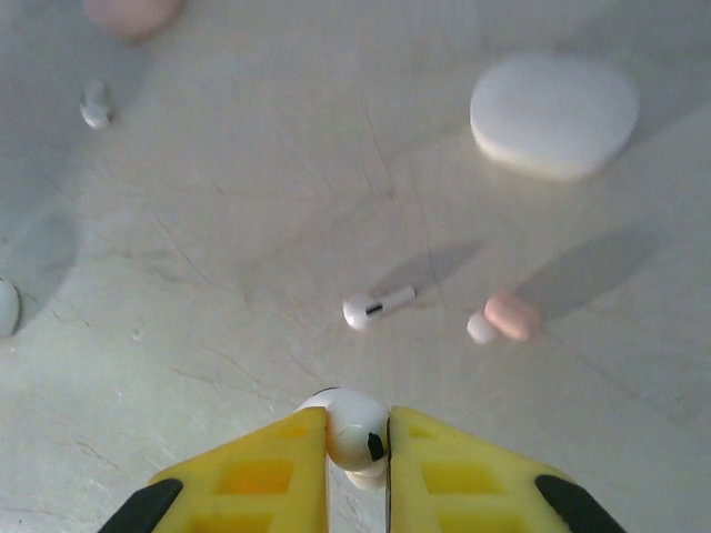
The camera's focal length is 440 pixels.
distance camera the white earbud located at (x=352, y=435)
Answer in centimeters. Around 8.5 cm.
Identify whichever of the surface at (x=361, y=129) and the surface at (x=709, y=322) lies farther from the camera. The surface at (x=361, y=129) is more distant.
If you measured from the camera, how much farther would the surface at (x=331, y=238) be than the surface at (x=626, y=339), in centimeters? Roughly 4.8 cm farther from the camera.
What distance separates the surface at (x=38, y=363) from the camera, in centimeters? It's 26.6 cm away.
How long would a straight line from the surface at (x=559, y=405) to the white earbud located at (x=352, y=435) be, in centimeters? Somewhere around 11.8 cm.
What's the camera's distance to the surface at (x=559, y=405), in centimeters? About 16.9 cm from the camera.
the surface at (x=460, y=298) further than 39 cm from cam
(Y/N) N
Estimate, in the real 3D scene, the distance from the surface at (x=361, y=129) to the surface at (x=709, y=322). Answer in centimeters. About 16.4 cm.
